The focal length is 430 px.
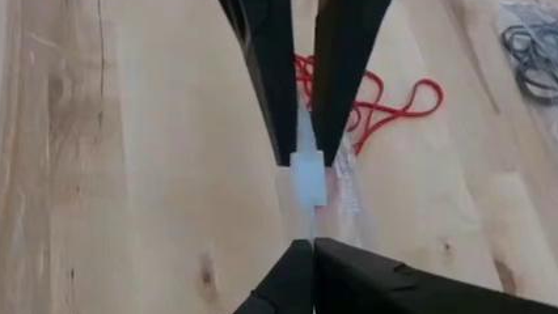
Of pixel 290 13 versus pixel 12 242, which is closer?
pixel 290 13

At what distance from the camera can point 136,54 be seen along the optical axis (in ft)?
0.950

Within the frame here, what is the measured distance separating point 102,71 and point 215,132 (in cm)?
8.6

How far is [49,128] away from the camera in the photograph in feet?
0.847

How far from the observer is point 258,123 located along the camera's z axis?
0.931ft

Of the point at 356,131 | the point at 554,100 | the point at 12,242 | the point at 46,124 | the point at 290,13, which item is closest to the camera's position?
the point at 290,13

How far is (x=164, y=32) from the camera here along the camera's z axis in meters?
0.301

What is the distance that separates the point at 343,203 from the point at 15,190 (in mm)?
196

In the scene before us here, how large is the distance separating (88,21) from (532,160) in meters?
0.329

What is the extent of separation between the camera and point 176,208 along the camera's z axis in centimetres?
25.1

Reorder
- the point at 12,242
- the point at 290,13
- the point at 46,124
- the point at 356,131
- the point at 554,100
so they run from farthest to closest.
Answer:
1. the point at 554,100
2. the point at 356,131
3. the point at 46,124
4. the point at 12,242
5. the point at 290,13

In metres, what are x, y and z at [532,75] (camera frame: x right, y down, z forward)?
(0.199, -0.064, 0.340)

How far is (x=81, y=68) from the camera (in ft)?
0.914

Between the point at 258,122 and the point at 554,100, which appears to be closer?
the point at 258,122

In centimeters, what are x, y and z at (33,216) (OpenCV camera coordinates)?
(-14.0, 3.4, 23.5)

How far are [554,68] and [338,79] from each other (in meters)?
0.308

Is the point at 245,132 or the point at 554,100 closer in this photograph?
the point at 245,132

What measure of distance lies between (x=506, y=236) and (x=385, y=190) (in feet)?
0.283

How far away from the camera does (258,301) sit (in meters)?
0.069

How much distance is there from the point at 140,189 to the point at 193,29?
12.4 cm

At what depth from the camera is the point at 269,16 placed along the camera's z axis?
11.3cm

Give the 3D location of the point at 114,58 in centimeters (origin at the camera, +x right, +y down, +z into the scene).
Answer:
(-11.0, -6.6, 28.6)

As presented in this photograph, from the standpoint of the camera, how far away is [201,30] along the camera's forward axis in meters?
0.306
